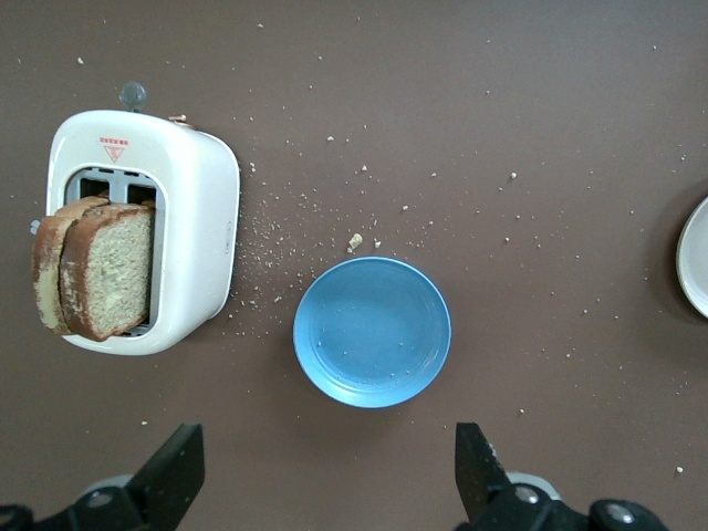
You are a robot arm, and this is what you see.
From the camera's point of view, is the surface at (690, 487) or the surface at (340, 124) farther away?
The surface at (690, 487) is further.
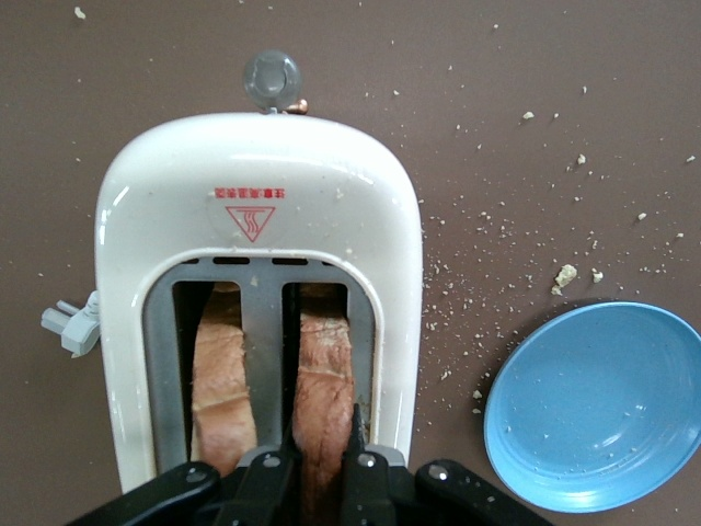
From the camera's point of view, is the surface at (612, 72) or the surface at (357, 446) farther away?
The surface at (612, 72) is further.
